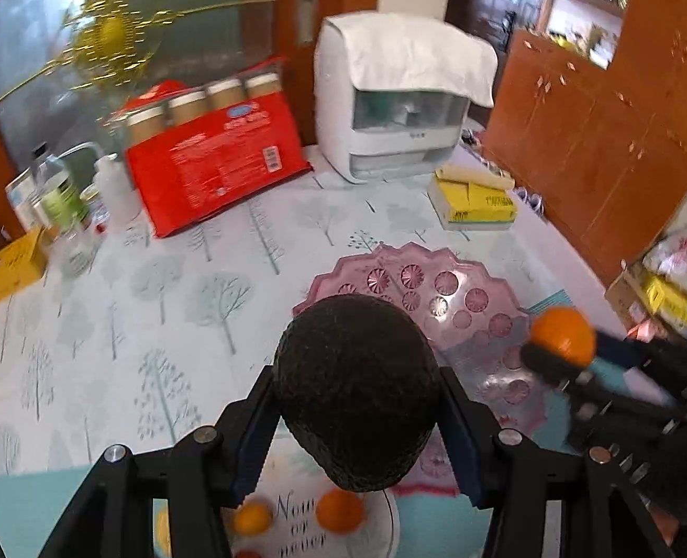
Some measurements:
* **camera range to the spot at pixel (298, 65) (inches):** 20
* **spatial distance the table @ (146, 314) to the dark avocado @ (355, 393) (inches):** 16
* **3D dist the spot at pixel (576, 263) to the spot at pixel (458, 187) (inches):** 11
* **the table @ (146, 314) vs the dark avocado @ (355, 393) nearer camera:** dark avocado
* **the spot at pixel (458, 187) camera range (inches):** 19
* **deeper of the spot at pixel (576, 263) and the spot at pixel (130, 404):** spot at pixel (576, 263)
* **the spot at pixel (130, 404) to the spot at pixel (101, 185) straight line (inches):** 14
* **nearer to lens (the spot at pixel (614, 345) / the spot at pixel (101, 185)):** spot at pixel (614, 345)
